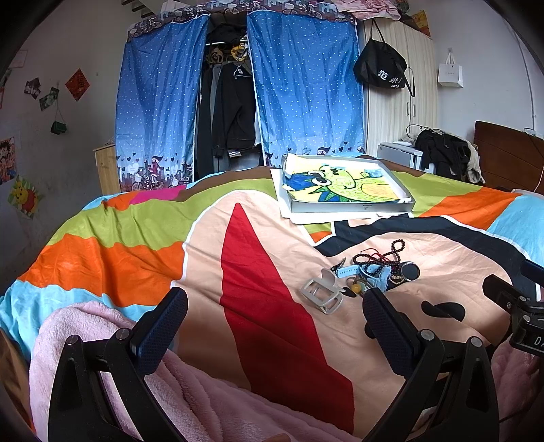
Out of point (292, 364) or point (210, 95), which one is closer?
point (292, 364)

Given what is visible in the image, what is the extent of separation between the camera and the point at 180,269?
0.371 m

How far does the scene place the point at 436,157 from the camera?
2.636ft

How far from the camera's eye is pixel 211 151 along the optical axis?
1158mm

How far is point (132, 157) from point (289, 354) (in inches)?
57.22

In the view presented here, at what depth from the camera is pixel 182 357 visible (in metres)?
0.192

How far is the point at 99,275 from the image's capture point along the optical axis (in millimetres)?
295

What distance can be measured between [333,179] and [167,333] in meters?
0.585

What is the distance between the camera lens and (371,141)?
3.950 ft

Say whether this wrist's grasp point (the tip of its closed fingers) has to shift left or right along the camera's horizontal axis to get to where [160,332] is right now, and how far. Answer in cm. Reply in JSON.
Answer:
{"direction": "left", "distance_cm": 4.8}

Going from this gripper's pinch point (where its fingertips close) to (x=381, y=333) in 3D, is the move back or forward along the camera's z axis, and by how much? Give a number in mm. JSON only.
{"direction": "back", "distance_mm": 51}

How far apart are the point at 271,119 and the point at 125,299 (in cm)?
112.9

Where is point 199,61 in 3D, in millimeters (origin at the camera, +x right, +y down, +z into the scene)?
(-430, -973, 865)

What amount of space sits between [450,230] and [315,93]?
1053 mm

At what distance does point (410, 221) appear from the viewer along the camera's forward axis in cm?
45.1

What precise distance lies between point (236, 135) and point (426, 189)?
3.469ft

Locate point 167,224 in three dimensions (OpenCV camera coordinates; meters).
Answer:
(-0.251, -0.011, 0.449)

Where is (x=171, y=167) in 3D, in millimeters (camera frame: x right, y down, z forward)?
(-633, -384, 1154)

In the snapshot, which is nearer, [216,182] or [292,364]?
[292,364]

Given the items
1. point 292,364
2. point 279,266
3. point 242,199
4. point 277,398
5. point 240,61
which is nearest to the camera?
point 277,398

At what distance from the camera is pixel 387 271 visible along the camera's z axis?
32.2 centimetres

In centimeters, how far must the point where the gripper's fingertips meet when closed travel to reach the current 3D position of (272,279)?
23.4

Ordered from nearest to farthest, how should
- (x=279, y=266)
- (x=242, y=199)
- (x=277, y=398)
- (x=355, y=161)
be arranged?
(x=277, y=398), (x=279, y=266), (x=242, y=199), (x=355, y=161)

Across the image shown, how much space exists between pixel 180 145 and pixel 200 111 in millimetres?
239

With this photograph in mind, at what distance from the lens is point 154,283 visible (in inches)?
11.29

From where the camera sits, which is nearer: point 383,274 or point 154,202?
point 383,274

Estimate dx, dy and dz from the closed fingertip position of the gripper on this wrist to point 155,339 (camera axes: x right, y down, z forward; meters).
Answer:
(-0.049, 0.011, -0.062)
